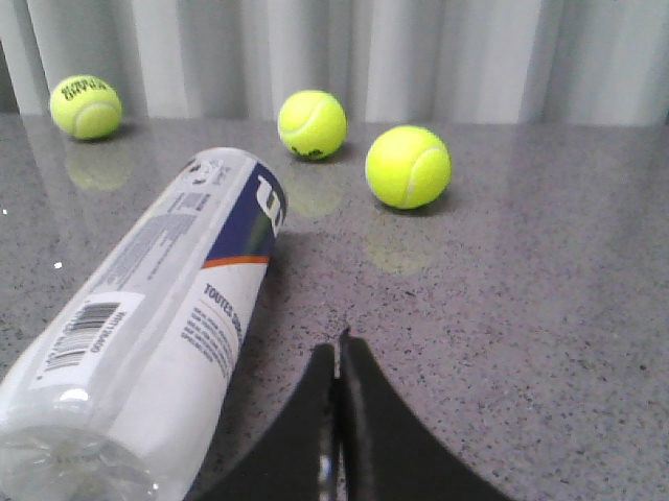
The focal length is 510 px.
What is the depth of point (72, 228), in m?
0.39
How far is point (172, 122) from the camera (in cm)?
61.8
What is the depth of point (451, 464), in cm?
6.8
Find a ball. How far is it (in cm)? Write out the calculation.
Pixel: (312, 119)
Edges: (277, 124), (346, 124)
Apparent size = 346 - 277 = 69 px
Actual size ≈ 6.7 cm
Depth = focal length × actual size / apparent size = 510 × 6.7 / 69 = 49.5 cm
